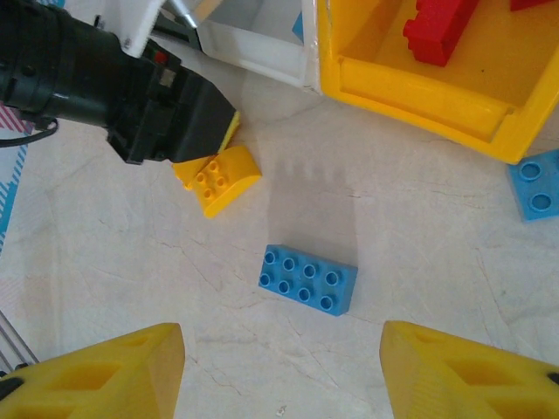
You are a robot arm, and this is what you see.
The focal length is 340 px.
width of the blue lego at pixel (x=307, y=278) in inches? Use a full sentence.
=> To grasp the blue lego at pixel (x=307, y=278), the gripper must open about 1.3 in.
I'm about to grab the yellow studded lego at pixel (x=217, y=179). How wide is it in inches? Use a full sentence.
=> The width of the yellow studded lego at pixel (x=217, y=179) is 1.4 in.
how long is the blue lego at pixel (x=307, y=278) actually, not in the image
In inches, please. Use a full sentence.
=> Judging from the image, the blue lego at pixel (x=307, y=278) is about 2.6 in long.
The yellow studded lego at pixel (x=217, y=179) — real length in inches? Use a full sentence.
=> In the real world, the longest dimension of the yellow studded lego at pixel (x=217, y=179) is about 2.3 in.
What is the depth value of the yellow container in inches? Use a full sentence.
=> From the viewpoint of this photo, the yellow container is 7.1 in away.
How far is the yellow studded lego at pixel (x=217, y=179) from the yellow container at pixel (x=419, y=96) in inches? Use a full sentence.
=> From the yellow studded lego at pixel (x=217, y=179) to the yellow container it is 6.3 in.
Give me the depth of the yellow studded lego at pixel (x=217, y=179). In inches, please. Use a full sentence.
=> Looking through the camera, the yellow studded lego at pixel (x=217, y=179) is about 10.9 in away.
